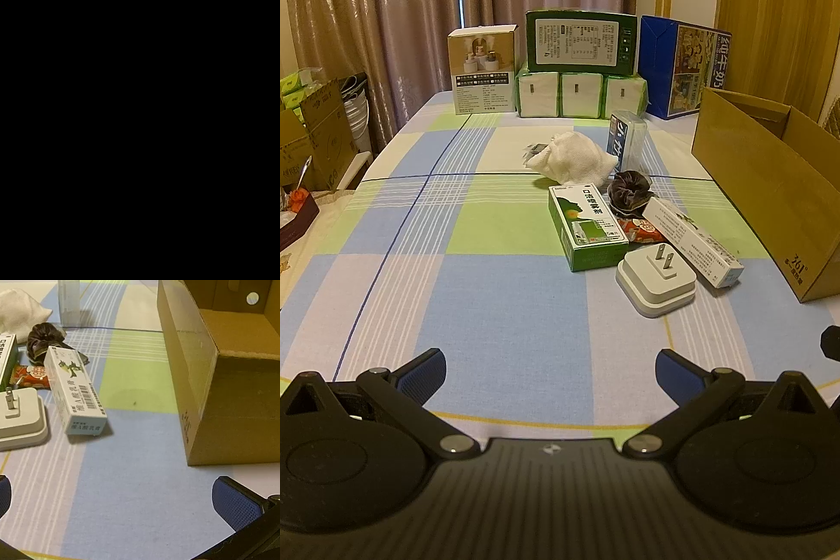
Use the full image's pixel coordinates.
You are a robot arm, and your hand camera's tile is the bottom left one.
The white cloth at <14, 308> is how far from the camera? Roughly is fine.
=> 424 millimetres.
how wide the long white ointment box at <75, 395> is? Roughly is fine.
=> 44 millimetres.
